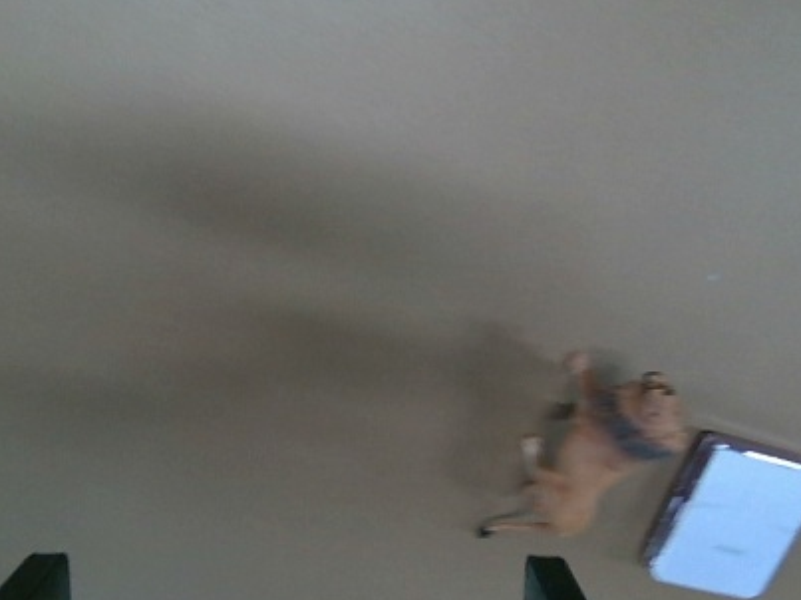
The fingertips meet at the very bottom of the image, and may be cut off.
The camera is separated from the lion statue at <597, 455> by 13.7 in.
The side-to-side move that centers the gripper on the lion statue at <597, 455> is 4.8 in to the right.
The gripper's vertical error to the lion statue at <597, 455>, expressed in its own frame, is 1.3 in down.
